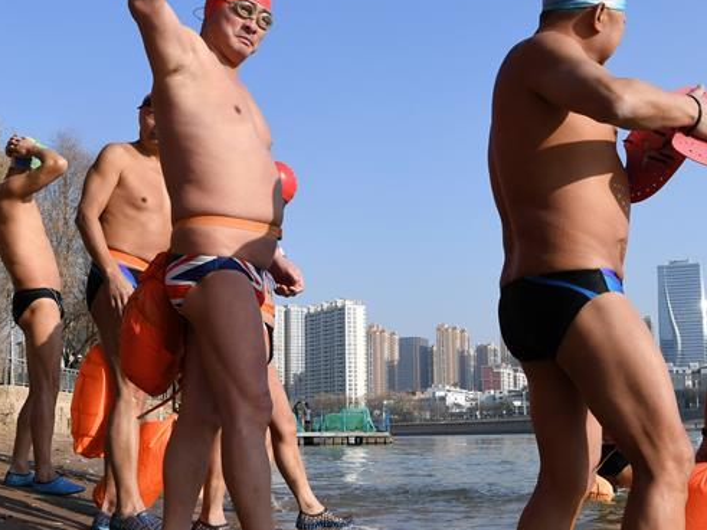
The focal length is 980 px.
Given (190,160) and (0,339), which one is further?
(0,339)

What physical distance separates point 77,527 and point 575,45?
3707 millimetres

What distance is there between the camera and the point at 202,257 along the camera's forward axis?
3.74m

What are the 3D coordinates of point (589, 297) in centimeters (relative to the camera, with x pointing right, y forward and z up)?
(69, 283, -10)

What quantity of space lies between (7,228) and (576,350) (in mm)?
4993

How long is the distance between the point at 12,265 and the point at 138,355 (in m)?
3.25

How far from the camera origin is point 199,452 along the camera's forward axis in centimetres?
391

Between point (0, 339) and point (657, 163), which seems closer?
point (657, 163)

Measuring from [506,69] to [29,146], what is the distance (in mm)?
4131

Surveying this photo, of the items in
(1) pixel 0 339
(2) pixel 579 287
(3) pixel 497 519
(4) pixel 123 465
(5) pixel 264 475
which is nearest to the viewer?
(2) pixel 579 287

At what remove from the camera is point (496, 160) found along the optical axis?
322 centimetres

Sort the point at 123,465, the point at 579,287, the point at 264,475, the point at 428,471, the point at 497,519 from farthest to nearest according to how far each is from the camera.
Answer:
the point at 428,471, the point at 497,519, the point at 123,465, the point at 264,475, the point at 579,287

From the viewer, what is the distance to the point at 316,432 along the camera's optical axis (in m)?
51.4

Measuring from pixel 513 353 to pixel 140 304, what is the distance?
5.26 ft

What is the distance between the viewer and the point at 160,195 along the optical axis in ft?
18.6

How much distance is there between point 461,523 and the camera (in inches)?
252

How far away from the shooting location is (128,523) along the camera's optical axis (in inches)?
201

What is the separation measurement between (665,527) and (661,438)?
10.0 inches

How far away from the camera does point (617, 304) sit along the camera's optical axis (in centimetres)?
281

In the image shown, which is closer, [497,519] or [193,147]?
[193,147]

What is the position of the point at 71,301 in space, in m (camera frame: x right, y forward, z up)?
(-10.30, 37.41, -1.34)

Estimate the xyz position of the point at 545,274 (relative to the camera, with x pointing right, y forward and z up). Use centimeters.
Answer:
(58, 293, -3)

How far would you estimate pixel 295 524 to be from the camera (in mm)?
6216
